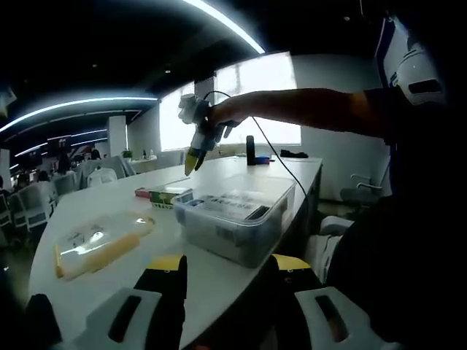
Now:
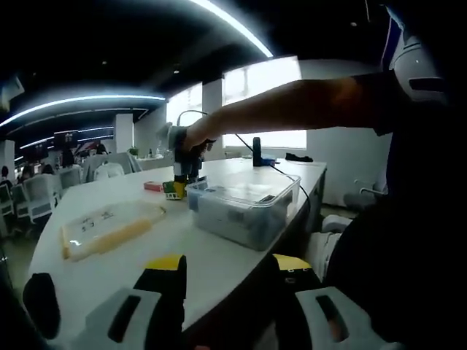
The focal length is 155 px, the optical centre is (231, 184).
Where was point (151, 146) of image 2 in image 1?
[145, 147]
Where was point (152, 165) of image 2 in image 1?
[146, 168]
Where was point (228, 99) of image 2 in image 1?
[220, 97]
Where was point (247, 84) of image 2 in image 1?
[240, 82]
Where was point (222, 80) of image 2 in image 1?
[214, 78]
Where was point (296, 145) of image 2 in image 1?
[291, 141]
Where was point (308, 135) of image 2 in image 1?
[302, 131]
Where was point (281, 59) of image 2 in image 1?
[273, 55]
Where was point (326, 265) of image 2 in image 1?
[326, 270]
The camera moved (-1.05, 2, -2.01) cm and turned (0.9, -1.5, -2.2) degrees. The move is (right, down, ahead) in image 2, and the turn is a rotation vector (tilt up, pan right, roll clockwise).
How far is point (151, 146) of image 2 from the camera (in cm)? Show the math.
Match in image 1: (145, 147)
Lens distortion: too large to triangulate
Estimated depth ≈ 493.4 cm
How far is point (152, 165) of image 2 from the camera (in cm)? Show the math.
Match in image 1: (146, 168)
Lens distortion: too large to triangulate
Estimated depth ≈ 287.5 cm
